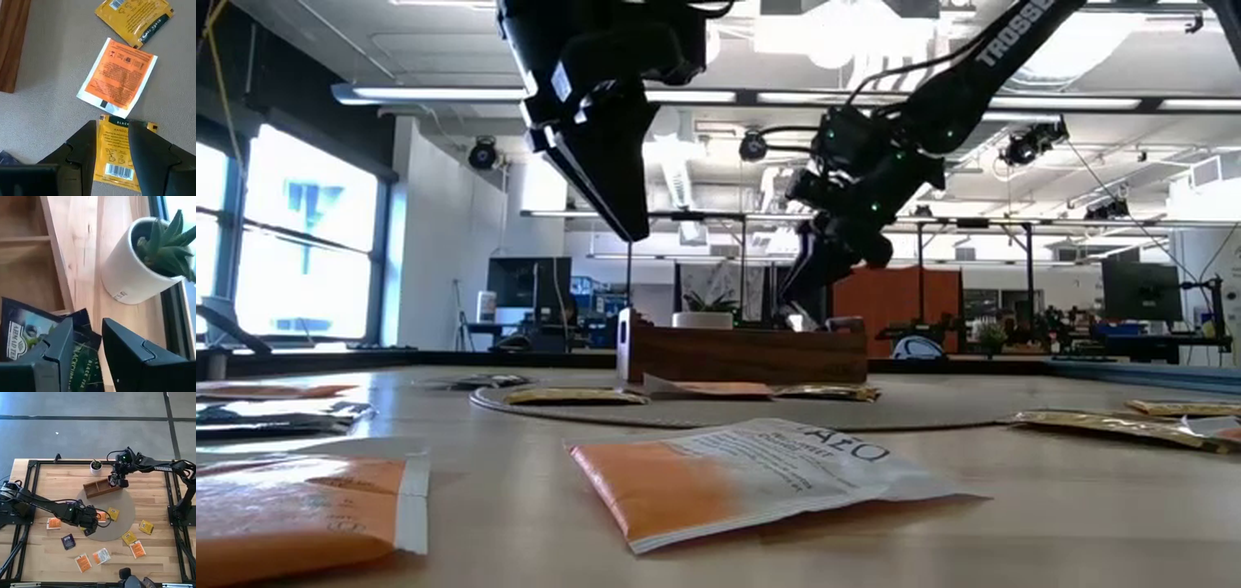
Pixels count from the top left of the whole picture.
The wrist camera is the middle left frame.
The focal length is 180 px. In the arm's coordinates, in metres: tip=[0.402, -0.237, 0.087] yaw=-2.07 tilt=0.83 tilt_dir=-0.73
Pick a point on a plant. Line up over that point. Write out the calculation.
Plant: at (144, 256)
Where the gripper would land: (63, 346)
Error right in the image ≈ 0.063 m
Error up in the image ≈ 0.075 m
Image right, in the arm's axes = (cos(yaw), sin(yaw)) = (cos(-2.07), sin(-2.07)) = (-0.479, -0.878)
Image up, in the arm's axes = (-sin(yaw), cos(yaw)) = (0.878, -0.479)
Move = error right × image right + error up × image up = 0.063 × (-0.479, -0.878) + 0.075 × (0.878, -0.479) = (0.036, -0.091) m
Goal = tip + move = (0.402, -0.237) + (0.036, -0.091) = (0.438, -0.328) m
Distance to move = √(0.036² + (-0.091)²) = 0.098 m
Lined up already (within 0.02 m)? 0.098 ≥ 0.02, so no
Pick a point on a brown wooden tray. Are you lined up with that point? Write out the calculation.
Brown wooden tray: at (13, 256)
Where the gripper would land: (63, 346)
Error right in the image ≈ -0.061 m
Error up in the image ≈ 0.090 m
Image right, in the arm's axes = (cos(yaw), sin(yaw)) = (cos(-2.07), sin(-2.07)) = (-0.479, -0.878)
Image up, in the arm's axes = (-sin(yaw), cos(yaw)) = (0.878, -0.479)
Move = error right × image right + error up × image up = -0.061 × (-0.479, -0.878) + 0.090 × (0.878, -0.479) = (0.108, 0.010) m
Goal = tip + move = (0.402, -0.237) + (0.108, 0.010) = (0.510, -0.227) m
Distance to move = √(0.108² + 0.010²) = 0.108 m
Lined up (within 0.02 m)? 0.108 ≥ 0.02, so no
